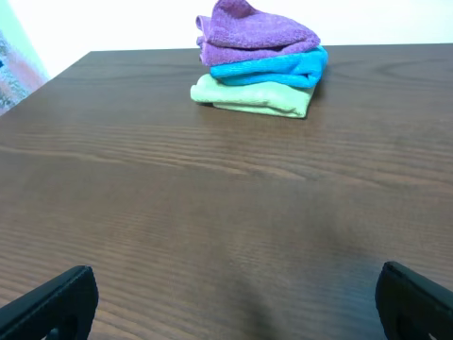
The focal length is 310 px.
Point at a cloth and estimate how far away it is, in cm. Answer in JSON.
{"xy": [267, 98], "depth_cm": 38.4}
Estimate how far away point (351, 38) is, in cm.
56.1
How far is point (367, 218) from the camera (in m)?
0.273
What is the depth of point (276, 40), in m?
0.385
